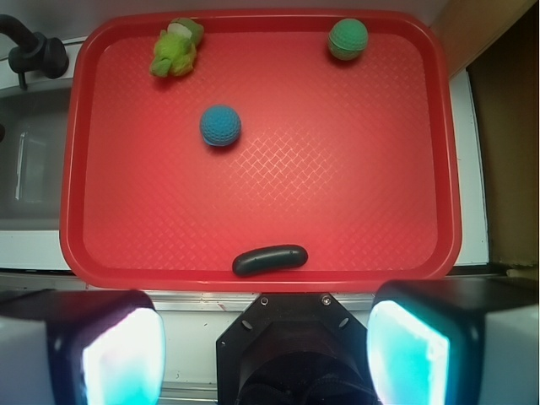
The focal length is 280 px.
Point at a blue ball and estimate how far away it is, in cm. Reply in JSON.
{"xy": [220, 125], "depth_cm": 28.6}
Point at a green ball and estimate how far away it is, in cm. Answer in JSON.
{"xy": [348, 40], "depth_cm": 29.0}
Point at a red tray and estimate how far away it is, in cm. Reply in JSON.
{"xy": [261, 215], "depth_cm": 30.2}
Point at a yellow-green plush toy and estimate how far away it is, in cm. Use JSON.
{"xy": [175, 48], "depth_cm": 30.0}
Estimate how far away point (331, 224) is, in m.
0.30
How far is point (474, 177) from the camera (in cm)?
31.3
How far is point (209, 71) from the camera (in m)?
0.32
